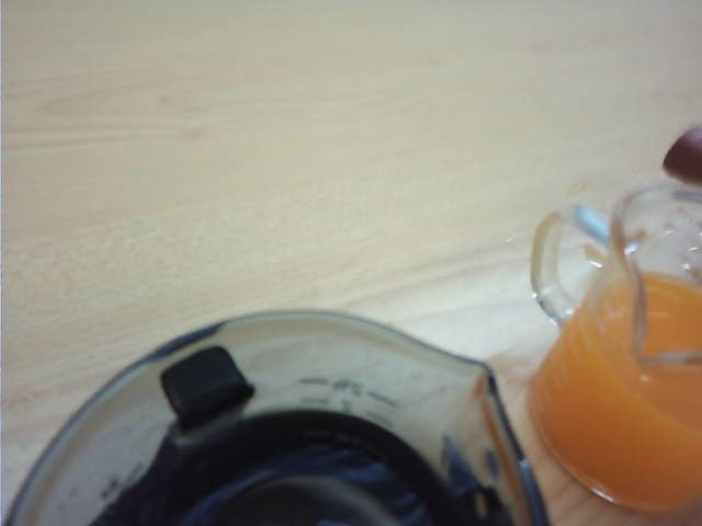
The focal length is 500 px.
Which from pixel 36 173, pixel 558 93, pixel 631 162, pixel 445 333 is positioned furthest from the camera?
pixel 558 93

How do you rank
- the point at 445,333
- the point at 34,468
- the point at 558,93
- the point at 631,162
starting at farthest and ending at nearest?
1. the point at 558,93
2. the point at 631,162
3. the point at 445,333
4. the point at 34,468

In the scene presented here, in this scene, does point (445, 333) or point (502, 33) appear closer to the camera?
point (445, 333)

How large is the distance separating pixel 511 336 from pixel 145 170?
0.15 metres

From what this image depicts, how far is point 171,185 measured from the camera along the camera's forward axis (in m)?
0.19

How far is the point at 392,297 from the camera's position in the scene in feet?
0.55

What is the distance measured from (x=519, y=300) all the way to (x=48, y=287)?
0.15m

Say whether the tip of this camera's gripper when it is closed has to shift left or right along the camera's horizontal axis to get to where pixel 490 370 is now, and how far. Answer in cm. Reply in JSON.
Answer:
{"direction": "right", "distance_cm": 4.9}

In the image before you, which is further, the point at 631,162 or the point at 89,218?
the point at 631,162

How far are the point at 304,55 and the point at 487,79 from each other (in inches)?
4.39

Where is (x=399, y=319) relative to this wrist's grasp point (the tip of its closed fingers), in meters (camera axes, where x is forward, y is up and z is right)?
(0.066, 0.020, 0.022)

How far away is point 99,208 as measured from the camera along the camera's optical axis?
180mm

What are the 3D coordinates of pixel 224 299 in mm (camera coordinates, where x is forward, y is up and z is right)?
(157, -11, -43)

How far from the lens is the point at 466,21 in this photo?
1.232 feet

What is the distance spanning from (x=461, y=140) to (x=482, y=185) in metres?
0.04

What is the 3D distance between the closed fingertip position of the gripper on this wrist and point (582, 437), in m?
0.07

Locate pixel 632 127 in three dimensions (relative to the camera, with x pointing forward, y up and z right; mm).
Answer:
(283, 77, 154)

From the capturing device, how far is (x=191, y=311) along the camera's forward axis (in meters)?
0.15

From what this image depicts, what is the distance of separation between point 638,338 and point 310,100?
200 mm

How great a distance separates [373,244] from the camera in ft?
0.61

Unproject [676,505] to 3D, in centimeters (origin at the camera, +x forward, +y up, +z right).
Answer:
(12.0, -5.9, 7.7)

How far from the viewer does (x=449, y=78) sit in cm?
29.9

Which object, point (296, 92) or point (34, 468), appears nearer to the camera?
point (34, 468)

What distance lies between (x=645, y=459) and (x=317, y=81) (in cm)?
23.4

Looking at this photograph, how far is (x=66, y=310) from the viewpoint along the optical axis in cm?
14.7

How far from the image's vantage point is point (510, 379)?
150 mm
